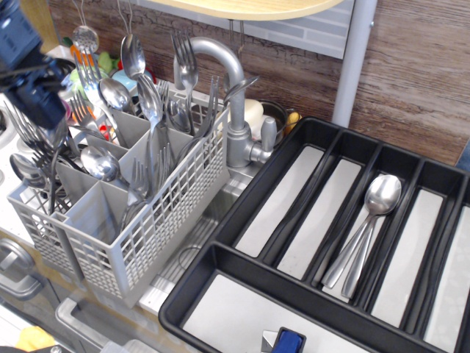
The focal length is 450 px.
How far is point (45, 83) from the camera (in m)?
0.382
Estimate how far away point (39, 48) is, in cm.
38.5
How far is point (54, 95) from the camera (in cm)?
41.7
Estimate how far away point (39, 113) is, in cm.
40.7
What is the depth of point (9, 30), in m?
0.363
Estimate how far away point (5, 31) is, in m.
0.360
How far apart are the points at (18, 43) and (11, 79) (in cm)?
4.0
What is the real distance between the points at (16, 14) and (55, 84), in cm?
6.3
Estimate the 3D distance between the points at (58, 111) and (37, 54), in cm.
6.0
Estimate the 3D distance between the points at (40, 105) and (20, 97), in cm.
2.4
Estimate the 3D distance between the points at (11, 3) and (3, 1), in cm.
0.6
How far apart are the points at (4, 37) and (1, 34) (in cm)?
0.4
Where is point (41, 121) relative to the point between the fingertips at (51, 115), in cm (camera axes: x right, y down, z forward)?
-0.8, 0.6, -0.4
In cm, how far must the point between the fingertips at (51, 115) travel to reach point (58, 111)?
1.3
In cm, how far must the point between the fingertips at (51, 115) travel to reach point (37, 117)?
1.4
